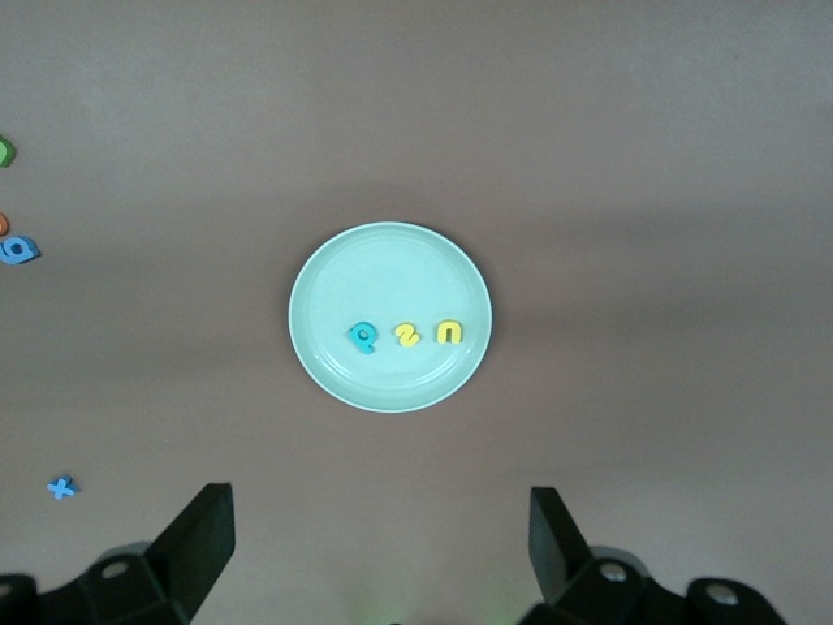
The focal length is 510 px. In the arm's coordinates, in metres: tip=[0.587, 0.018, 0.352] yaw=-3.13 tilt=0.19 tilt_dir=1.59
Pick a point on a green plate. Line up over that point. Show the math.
Green plate: at (392, 267)
Spot straight below the gripper: (404, 269)
Offset right in the picture ≈ -0.012 m
Offset up in the picture ≈ 0.001 m
Picture right, in the arm's axes = (cos(yaw), sin(yaw)) = (cos(-3.13), sin(-3.13)) = (-1.000, -0.012)
Picture up, in the arm's axes = (-sin(yaw), cos(yaw)) = (0.012, -1.000)
Move = offset right × picture right + offset up × picture up = -0.012 × (-1.000, -0.012) + 0.001 × (0.012, -1.000) = (0.012, -0.001) m
Goal = tip + move = (0.587, 0.018) + (0.012, -0.001) = (0.599, 0.017) m
Distance to move = √(0.012² + (-0.001)²) = 0.012 m
Lined up before the move (within 0.02 m)? 0.012 < 0.02, so yes
